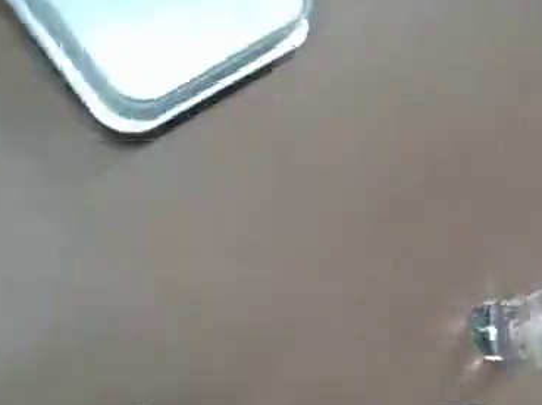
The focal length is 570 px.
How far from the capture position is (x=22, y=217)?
29.8 cm

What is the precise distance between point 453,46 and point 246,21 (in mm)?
194

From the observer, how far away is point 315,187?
1.203ft

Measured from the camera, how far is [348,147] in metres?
0.384

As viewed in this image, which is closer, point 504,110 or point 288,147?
point 288,147

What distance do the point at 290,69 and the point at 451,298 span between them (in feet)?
0.633

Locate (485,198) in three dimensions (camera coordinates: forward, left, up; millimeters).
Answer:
(423, -166, 3)

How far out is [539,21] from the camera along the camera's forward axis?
0.499 m

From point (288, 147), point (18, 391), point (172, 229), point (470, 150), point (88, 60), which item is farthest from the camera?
point (470, 150)

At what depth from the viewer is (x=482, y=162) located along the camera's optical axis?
43.1cm

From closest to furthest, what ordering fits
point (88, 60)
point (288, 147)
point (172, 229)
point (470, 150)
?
point (88, 60), point (172, 229), point (288, 147), point (470, 150)

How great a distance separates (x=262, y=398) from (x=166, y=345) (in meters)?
0.062

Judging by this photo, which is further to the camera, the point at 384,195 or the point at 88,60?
the point at 384,195

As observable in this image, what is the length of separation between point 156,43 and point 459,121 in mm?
236

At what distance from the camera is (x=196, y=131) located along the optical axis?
344 mm

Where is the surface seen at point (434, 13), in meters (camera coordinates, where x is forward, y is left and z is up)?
(0.446, -0.129, 0.150)

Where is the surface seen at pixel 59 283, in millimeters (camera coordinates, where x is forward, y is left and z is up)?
(297, 104, -41)

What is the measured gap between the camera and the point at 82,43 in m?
0.301

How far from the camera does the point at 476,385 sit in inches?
14.95

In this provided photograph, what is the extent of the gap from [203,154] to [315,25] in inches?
5.06

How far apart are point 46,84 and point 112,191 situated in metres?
0.065

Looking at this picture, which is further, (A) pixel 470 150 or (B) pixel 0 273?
(A) pixel 470 150

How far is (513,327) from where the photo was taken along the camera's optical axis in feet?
1.325
